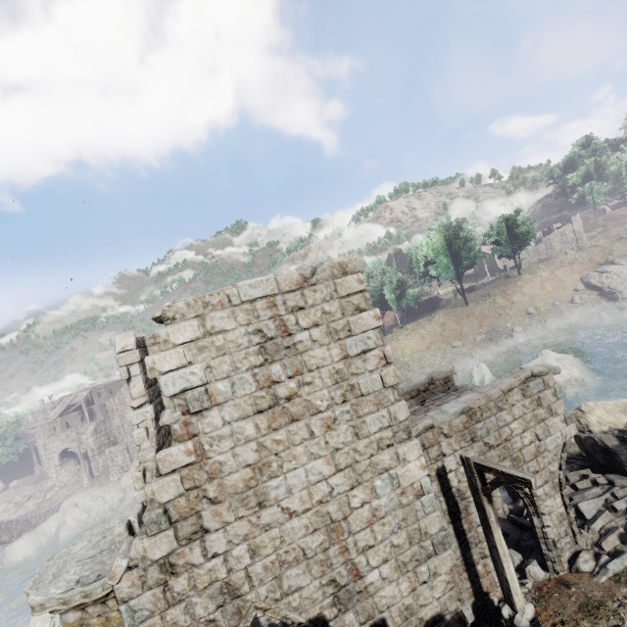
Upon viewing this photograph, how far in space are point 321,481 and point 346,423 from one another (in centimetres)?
119

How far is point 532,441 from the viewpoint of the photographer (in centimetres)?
916

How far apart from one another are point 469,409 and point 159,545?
777 centimetres

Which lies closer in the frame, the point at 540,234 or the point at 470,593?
the point at 470,593

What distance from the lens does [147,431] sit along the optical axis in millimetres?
8477

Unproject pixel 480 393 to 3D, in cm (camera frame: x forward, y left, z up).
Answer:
(895, -477, -228)

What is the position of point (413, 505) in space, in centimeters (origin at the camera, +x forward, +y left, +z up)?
(666, -213, -407)

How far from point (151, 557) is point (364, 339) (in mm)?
5322

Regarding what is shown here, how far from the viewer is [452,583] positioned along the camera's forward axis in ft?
22.1

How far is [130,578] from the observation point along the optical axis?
201 inches

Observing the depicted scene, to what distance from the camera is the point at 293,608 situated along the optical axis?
5773 mm

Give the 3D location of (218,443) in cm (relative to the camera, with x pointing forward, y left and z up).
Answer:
(568, 171, -235)

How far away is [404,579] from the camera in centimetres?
644

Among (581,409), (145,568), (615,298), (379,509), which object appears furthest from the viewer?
(615,298)

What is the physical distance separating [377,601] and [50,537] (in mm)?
41071

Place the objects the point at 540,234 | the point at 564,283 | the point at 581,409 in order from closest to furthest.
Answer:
1. the point at 581,409
2. the point at 564,283
3. the point at 540,234

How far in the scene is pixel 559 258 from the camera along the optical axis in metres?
46.6

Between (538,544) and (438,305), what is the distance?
4902 centimetres

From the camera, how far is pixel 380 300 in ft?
165

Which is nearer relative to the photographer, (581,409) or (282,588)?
(282,588)

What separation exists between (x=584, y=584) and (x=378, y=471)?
7253 mm

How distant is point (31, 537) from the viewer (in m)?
31.0

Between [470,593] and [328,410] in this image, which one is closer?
[328,410]
